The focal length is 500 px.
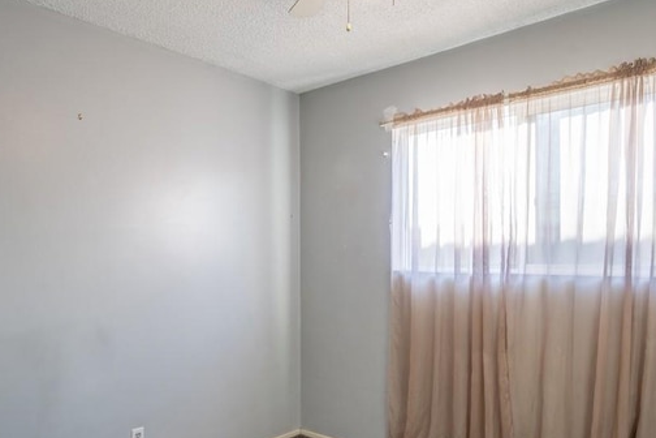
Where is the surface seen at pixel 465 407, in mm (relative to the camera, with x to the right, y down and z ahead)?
(751, 1034, 2767)

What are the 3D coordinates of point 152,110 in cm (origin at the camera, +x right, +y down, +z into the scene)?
(-99, -61, 280)

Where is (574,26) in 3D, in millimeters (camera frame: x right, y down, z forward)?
(1194, -930, 2573)

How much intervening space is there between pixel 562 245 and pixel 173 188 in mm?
2094

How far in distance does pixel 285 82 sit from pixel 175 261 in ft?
4.81

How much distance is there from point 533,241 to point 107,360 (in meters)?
2.27

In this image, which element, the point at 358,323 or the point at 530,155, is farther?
the point at 358,323

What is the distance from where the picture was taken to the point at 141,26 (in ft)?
8.51

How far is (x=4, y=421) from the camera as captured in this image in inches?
83.5

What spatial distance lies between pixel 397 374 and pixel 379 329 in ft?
0.99

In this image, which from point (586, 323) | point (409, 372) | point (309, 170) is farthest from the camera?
point (309, 170)

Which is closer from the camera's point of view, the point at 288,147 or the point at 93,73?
the point at 93,73

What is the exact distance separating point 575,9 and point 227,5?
1.68m

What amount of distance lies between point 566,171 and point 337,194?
4.75ft

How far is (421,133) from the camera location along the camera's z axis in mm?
3043

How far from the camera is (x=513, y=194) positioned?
8.77ft

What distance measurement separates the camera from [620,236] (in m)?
2.36

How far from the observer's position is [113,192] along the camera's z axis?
8.51 feet

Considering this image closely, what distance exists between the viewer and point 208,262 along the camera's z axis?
10.0 feet

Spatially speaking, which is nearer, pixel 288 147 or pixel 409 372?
pixel 409 372

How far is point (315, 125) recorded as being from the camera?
3636 millimetres

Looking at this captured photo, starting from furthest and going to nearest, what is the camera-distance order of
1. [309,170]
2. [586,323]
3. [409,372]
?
[309,170] → [409,372] → [586,323]

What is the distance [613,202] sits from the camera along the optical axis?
2.38m
